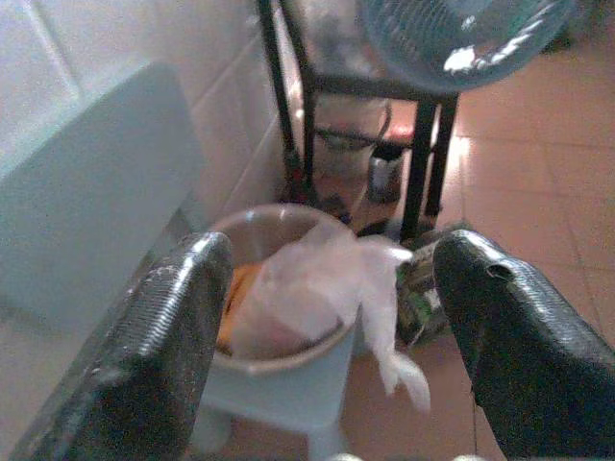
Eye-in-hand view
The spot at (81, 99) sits 42.0 cm from the camera.
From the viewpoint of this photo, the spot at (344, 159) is 109.8 cm away.
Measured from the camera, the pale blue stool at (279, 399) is 52.6 cm away.
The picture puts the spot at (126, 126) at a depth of 45.2 cm.
